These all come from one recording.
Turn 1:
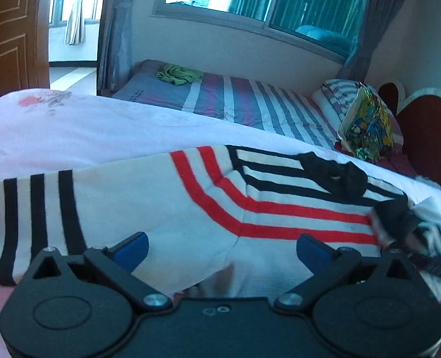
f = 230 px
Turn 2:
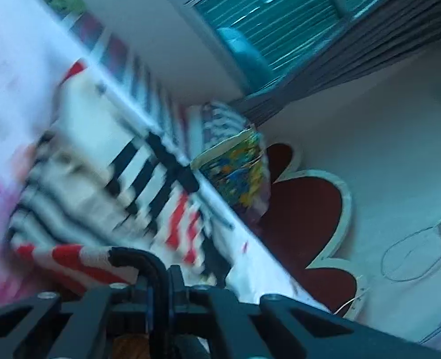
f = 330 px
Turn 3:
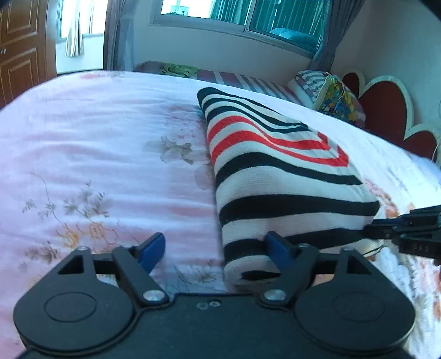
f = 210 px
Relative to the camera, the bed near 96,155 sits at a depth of 19 centimeters.
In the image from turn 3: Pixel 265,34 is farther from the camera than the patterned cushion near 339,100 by 19 centimeters.
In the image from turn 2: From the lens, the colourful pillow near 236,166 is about 167 centimeters away.
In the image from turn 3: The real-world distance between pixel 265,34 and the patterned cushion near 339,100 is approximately 90 centimeters.
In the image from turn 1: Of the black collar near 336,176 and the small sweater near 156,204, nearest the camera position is the small sweater.
